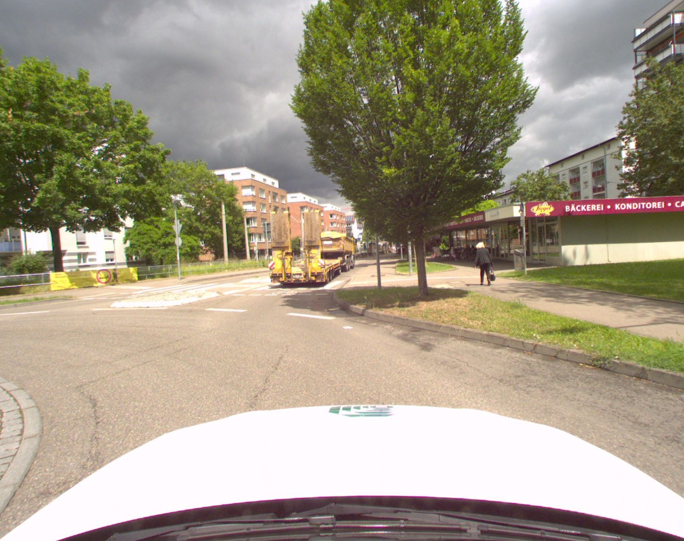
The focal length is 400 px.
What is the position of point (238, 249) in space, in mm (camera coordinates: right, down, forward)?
(-18391, -3837, 71292)

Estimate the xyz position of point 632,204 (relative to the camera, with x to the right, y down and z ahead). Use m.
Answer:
(14.58, -3.24, 19.23)

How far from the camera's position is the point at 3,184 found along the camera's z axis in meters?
19.7

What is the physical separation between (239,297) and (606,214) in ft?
61.6

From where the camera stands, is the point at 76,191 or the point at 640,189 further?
the point at 640,189

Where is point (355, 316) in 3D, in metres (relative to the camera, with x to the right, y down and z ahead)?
(0.35, 1.13, 9.88)

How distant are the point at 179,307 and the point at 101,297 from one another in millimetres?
8216

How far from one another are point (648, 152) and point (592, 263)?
57.2ft

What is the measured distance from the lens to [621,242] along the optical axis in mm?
20127

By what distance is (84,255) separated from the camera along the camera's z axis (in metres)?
41.9

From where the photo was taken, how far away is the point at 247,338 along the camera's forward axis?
7.89 metres

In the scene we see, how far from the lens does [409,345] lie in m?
6.62

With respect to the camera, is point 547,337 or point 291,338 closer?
point 547,337

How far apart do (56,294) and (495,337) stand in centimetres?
2125

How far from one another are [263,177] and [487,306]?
2972 inches

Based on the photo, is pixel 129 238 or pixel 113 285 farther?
pixel 129 238

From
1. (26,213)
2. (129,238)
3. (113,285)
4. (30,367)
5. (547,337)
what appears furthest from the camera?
(129,238)

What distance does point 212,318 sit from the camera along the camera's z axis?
35.1 ft

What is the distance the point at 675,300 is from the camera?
312 inches

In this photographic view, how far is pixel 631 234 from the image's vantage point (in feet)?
66.0

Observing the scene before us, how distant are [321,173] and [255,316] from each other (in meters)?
4.20

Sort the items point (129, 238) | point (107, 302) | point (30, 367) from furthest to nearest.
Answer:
point (129, 238), point (107, 302), point (30, 367)

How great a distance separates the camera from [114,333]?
907cm
